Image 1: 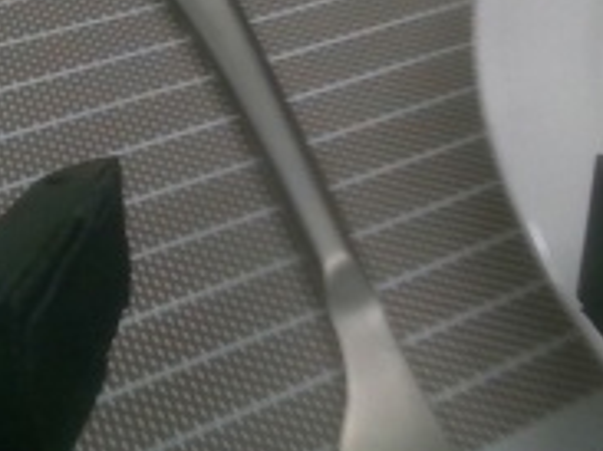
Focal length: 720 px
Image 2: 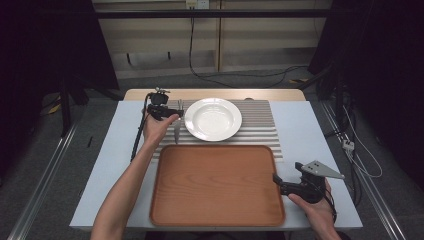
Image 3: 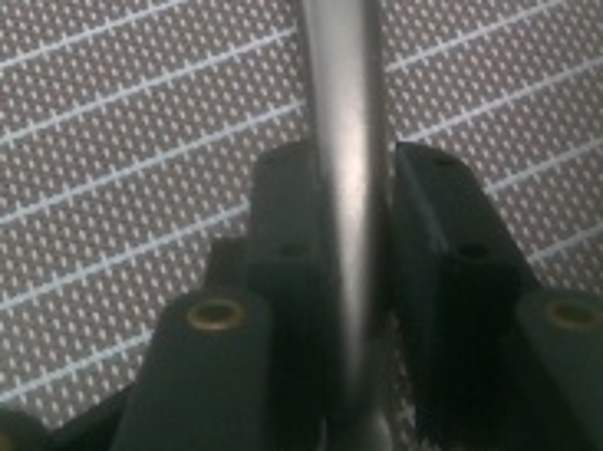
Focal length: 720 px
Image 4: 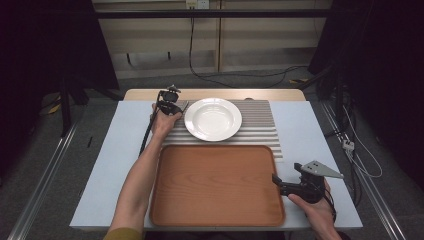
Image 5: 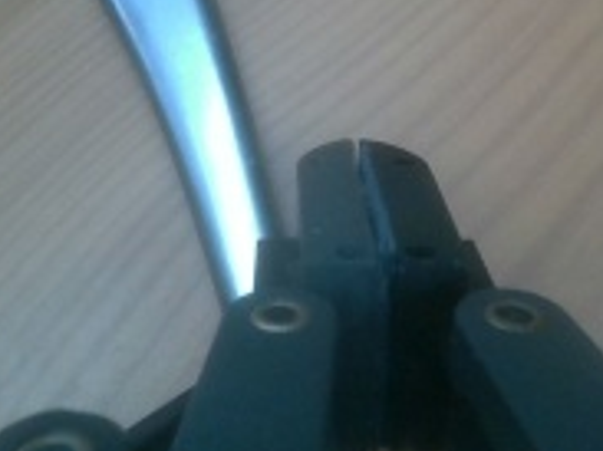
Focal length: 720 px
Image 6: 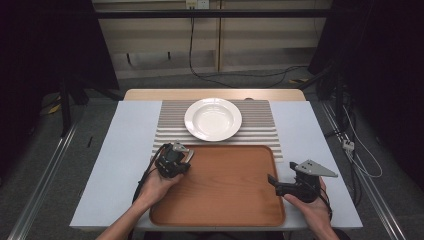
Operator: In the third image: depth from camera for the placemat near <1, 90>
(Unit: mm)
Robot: 114
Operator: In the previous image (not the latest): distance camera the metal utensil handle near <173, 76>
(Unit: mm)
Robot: 104
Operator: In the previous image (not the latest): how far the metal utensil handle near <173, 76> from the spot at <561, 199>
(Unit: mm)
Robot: 65
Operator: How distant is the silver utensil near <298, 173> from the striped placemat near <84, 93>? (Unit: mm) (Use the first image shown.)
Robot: 54
